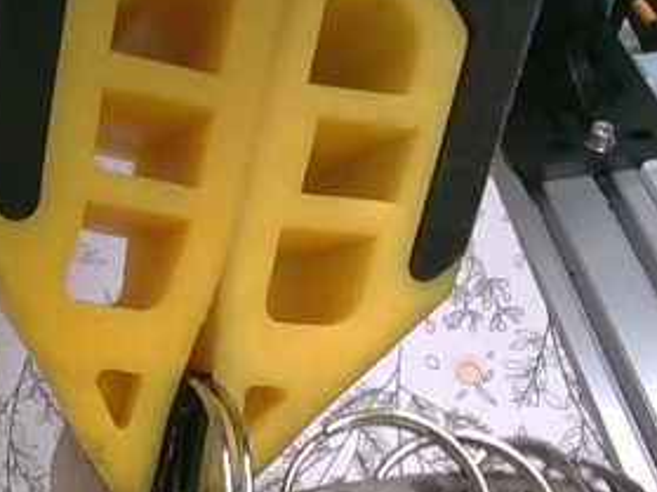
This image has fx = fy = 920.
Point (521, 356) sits 13.8 in from the camera.
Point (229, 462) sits 3.8 in from the camera.
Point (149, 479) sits 3.8 in from the camera.
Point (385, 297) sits 4.0 in from the camera.
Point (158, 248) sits 3.8 in from the camera.
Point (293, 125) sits 3.6 in from the camera.
